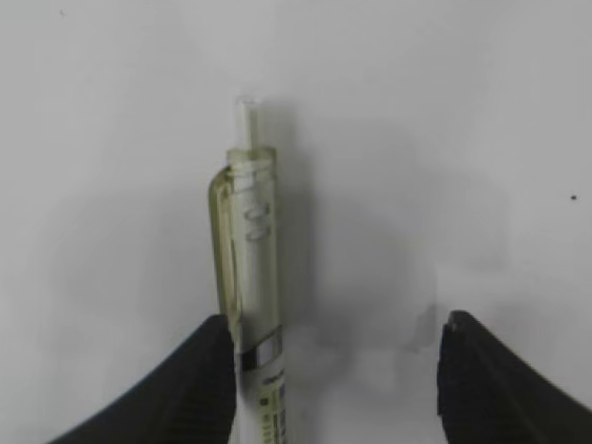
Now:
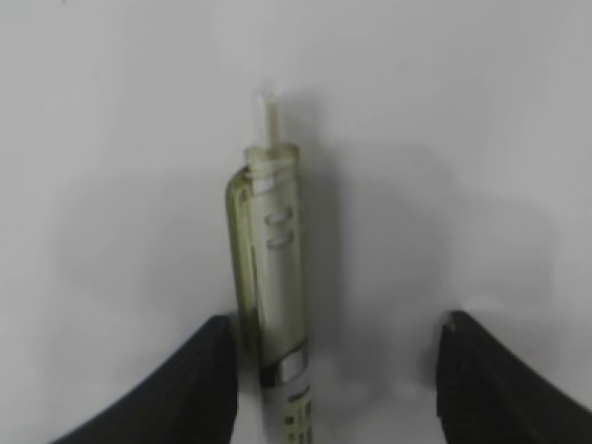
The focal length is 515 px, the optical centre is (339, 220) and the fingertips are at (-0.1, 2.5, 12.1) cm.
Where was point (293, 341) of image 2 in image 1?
[269, 327]
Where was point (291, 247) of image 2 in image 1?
[268, 240]
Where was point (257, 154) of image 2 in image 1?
[238, 155]
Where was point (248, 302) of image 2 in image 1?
[227, 291]
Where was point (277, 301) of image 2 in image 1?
[254, 289]
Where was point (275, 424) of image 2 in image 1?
[251, 405]
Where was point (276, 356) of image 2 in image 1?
[254, 341]
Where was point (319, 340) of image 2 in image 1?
[292, 319]
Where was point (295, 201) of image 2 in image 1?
[272, 198]
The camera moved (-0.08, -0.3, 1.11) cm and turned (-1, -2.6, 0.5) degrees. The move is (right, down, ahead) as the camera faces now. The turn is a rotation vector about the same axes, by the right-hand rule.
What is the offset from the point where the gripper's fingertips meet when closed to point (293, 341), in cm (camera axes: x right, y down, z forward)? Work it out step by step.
In image 1: (269, 327)
Lens distortion: small
With the camera's turn undone = (269, 327) rotated by (1, 2.6, -0.5) degrees = (294, 318)
Disparity in y = 318 − 341 = -23 px
Pixels from centre = 318 − 220 = 98 px
Depth = (focal length × move down − pixels from centre × move ahead) / disparity = (515 × (-0.3) − 98 × 1.11) / (-23) = (-154.5 − 108.78) / (-23) = -263.28 / (-23) = 11.4 cm
Right of the camera = (x − centre x) × depth / focal length = (293 − 339) × 11.4 / 515 = -1.0 cm
Down from the camera = (y − centre y) × depth / focal length = (341 − 220) × 11.4 / 515 = 2.7 cm
From the fingertips = (right, down, depth) − fingertips = (-1.0, 2.7, 11.4) − (-0.1, 2.5, 12.1) = (-0.9, 0.2, -0.7) cm
Between the fingers? yes
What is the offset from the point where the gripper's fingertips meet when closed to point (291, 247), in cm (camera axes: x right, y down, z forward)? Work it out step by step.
In image 1: (268, 240)
Lens distortion: small
With the camera's turn undone = (268, 240) rotated by (1, 2.6, -0.5) degrees = (292, 231)
Disparity in y = 231 − 247 = -16 px
Pixels from centre = 231 − 220 = 11 px
Depth = (focal length × move down − pixels from centre × move ahead) / disparity = (515 × (-0.3) − 11 × 1.11) / (-16) = (-154.5 − 12.21) / (-16) = -166.71 / (-16) = 10.4 cm
Right of the camera = (x − centre x) × depth / focal length = (291 − 339) × 10.4 / 515 = -1.0 cm
Down from the camera = (y − centre y) × depth / focal length = (247 − 220) × 10.4 / 515 = 0.5 cm
From the fingertips = (right, down, depth) − fingertips = (-1.0, 0.5, 10.4) − (-0.1, 2.5, 12.1) = (-0.9, -2.0, -1.7) cm
Between the fingers? no
